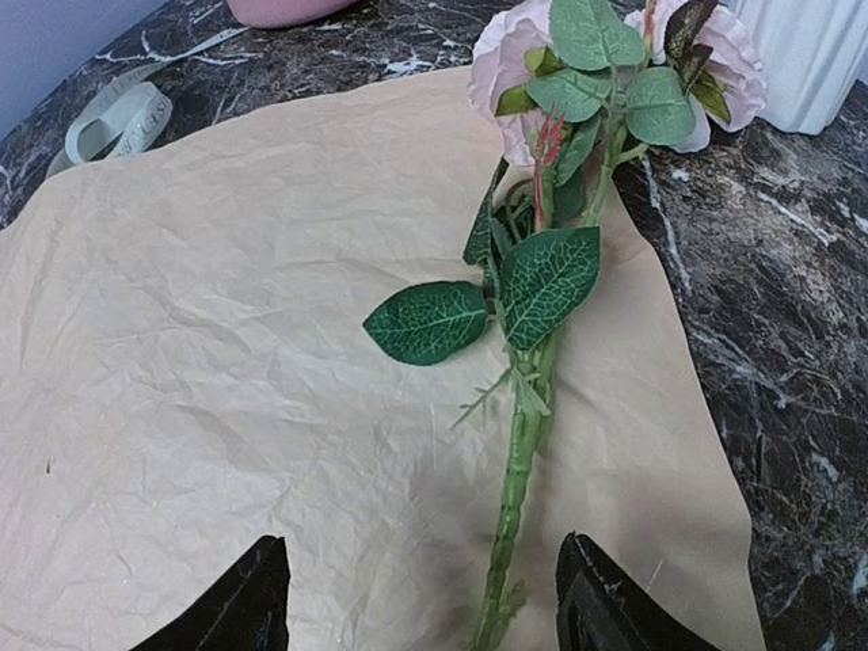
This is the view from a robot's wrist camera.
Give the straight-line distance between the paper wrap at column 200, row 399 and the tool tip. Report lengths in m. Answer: ~0.111 m.
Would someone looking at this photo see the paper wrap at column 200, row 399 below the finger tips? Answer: No.
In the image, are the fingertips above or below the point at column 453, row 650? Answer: Above.
